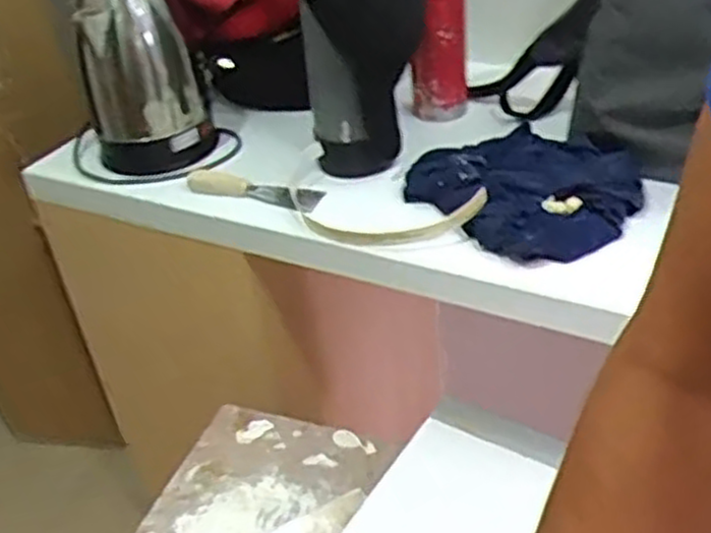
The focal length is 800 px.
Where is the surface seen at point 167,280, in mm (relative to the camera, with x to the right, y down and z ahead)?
(-268, 20, 1135)

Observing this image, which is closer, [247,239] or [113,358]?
[247,239]

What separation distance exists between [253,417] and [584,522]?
0.631m

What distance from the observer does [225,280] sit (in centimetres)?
116.1

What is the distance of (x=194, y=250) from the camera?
1.087 meters

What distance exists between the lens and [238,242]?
90.7cm

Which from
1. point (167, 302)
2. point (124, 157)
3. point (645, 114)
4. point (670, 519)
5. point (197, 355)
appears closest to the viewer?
point (670, 519)

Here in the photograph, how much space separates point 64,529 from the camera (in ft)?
5.424

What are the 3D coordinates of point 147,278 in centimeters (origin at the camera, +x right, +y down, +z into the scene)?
(-29.3, 1.6, 112.3)

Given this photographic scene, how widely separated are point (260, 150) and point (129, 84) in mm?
201

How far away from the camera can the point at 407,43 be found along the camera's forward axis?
2.947 ft

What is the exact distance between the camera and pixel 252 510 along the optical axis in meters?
0.812

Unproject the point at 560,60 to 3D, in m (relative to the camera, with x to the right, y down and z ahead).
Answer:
(0.250, -0.250, 0.982)

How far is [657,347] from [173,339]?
1029mm

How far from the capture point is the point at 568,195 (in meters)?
0.808

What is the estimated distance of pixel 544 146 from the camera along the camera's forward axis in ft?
2.868

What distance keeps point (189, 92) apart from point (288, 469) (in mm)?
514

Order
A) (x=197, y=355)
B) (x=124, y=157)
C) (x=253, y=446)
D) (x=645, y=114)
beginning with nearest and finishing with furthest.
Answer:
1. (x=645, y=114)
2. (x=253, y=446)
3. (x=124, y=157)
4. (x=197, y=355)

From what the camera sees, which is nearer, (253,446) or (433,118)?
(253,446)

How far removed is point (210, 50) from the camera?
1.044m

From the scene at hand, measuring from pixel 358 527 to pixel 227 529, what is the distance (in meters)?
0.141

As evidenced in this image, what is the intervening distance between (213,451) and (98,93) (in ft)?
1.613

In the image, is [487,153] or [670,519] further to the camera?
[487,153]
